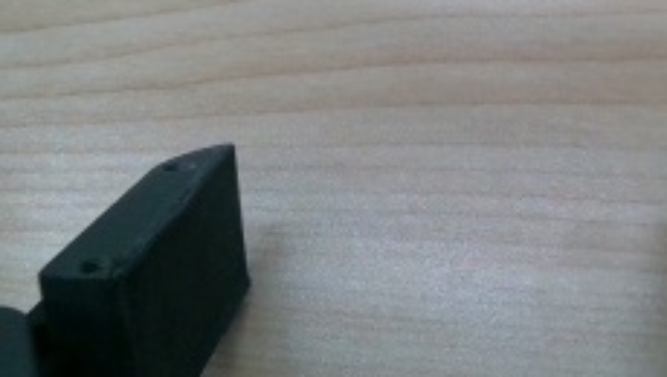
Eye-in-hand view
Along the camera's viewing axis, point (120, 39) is 0.133 metres out.
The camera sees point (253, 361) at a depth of 0.103 metres.
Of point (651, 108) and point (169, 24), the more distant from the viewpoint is point (169, 24).
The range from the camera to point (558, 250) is 0.103 metres.
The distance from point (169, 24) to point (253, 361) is 0.071 metres.
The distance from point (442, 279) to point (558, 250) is 0.020 metres.
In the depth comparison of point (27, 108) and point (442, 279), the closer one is point (442, 279).
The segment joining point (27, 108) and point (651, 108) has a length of 0.119 metres.
